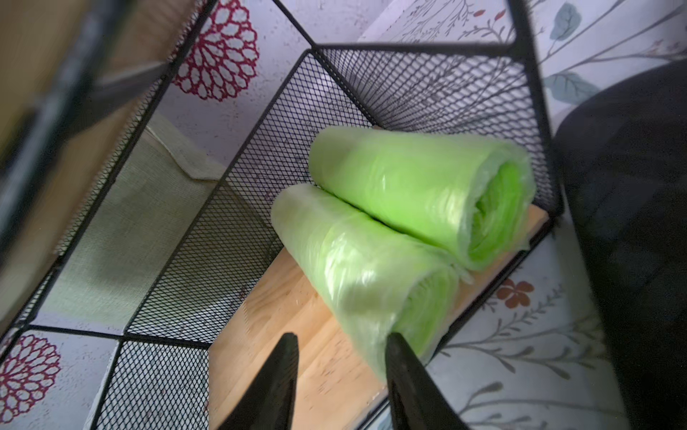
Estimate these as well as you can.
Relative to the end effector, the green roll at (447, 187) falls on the right.
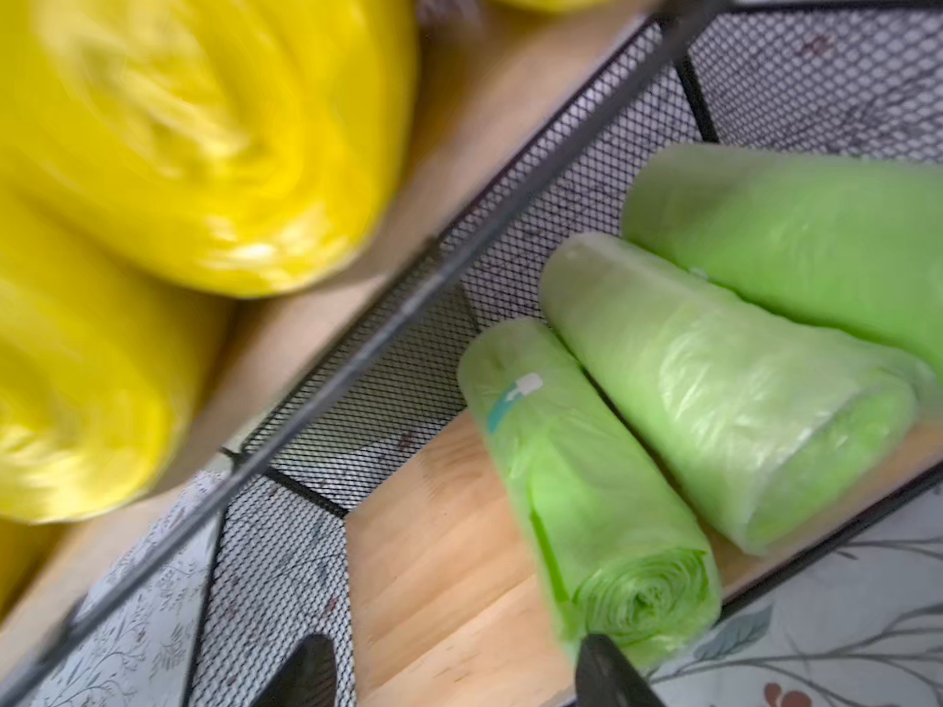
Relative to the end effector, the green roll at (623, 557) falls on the right.
